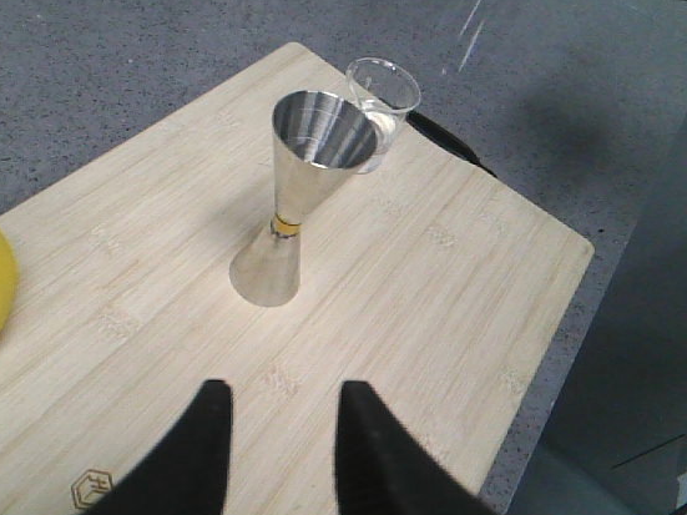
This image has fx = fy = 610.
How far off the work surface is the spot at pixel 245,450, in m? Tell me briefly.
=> It's 0.015 m up.
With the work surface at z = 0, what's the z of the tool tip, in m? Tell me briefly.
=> I'd estimate 0.189 m.
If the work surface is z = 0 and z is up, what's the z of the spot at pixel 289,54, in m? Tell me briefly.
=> Its height is 0.017 m.
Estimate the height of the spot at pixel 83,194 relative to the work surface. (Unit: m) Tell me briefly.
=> It's 0.021 m up.
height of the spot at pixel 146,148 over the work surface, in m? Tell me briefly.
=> Its height is 0.020 m.
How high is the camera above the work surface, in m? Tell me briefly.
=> The camera is at 0.298 m.
